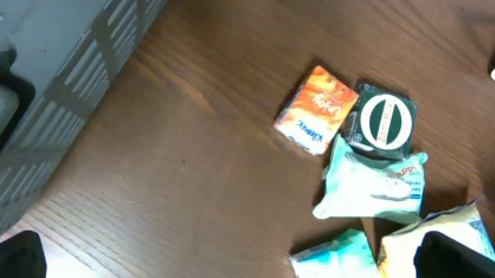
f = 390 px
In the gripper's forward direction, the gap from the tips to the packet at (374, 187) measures 9.0 inches.
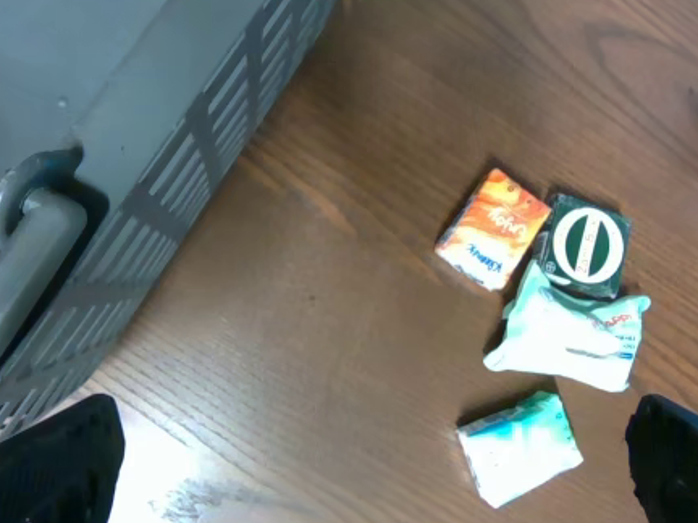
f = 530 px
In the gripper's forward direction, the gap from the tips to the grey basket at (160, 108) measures 1.5 inches.
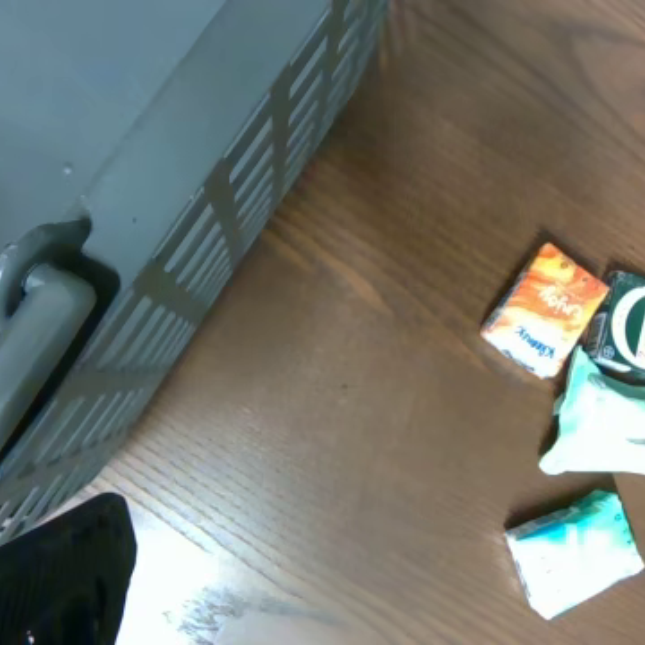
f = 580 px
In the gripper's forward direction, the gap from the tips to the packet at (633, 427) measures 9.0 inches.
